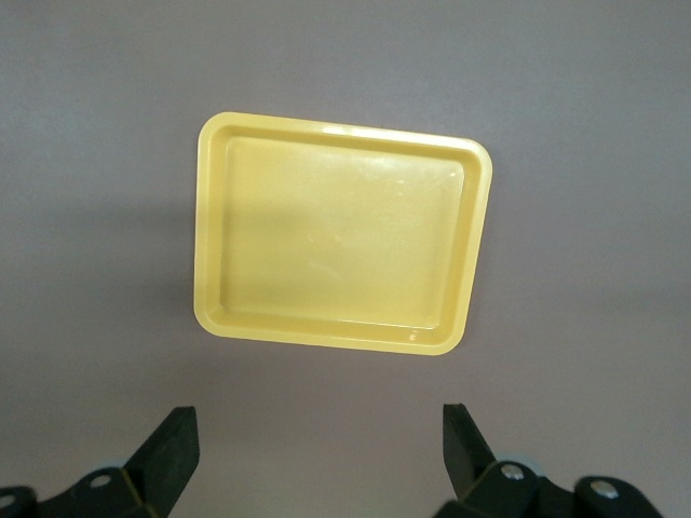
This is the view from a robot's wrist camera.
Input: teleop here, will the yellow tray at (339, 231) fit between the pads at 59 cm open?
Output: yes
Input: i need the depth for the yellow tray at (339, 231)
Output: 51.7 cm.
